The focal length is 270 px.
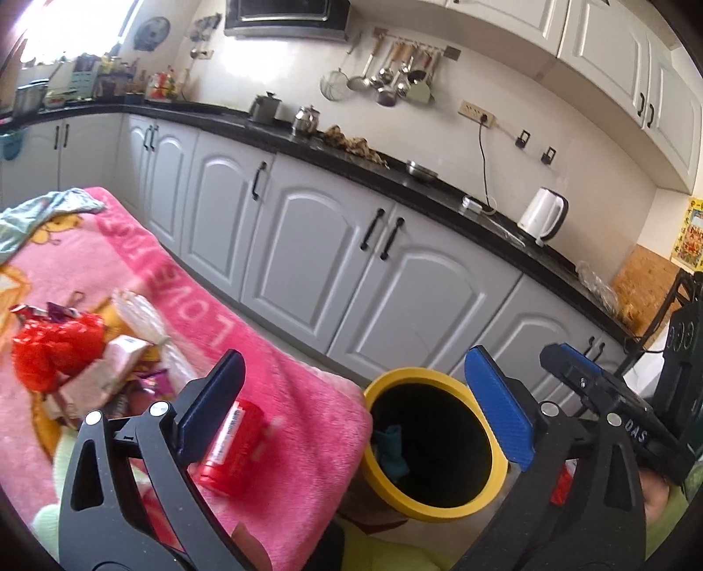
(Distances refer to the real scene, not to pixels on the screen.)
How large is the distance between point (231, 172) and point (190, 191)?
26.1cm

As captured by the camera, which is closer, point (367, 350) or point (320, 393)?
point (320, 393)

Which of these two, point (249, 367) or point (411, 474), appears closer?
point (249, 367)

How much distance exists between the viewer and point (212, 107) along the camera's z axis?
3.555 ft

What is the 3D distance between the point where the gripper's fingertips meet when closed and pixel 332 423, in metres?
0.17

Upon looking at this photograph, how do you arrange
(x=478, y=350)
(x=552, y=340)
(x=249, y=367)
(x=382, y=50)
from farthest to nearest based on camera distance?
(x=382, y=50) → (x=552, y=340) → (x=249, y=367) → (x=478, y=350)

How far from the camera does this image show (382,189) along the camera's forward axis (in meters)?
0.67

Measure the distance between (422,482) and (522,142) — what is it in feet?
4.20

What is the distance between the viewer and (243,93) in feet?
4.07

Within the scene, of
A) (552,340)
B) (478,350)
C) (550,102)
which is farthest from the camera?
(550,102)

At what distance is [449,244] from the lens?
2.202 ft

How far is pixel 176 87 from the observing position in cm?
122.8

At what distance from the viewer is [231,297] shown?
1027 mm

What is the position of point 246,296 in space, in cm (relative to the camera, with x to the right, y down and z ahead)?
(-40.8, 6.6, 99.4)

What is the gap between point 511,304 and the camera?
66.1 cm

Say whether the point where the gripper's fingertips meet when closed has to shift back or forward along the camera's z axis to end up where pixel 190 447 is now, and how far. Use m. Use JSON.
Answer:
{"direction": "back", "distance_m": 0.071}

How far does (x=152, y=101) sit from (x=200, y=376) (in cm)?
150.4

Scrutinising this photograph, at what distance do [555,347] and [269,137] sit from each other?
2.766 ft

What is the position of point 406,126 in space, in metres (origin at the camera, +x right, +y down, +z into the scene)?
(0.249, -0.694, 1.073)

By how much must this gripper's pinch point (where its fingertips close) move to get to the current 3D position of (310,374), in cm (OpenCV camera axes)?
(-4.7, 7.5, 16.7)

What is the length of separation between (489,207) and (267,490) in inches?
46.38

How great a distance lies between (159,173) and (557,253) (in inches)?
74.29

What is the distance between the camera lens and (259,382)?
25.4 cm

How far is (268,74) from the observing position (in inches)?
45.60

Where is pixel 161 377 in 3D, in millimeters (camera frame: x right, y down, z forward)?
(-158, 81, 174)

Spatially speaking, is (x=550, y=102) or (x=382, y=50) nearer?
(x=550, y=102)

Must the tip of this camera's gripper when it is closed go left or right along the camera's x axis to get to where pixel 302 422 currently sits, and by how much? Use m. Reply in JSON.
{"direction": "left", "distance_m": 0.048}
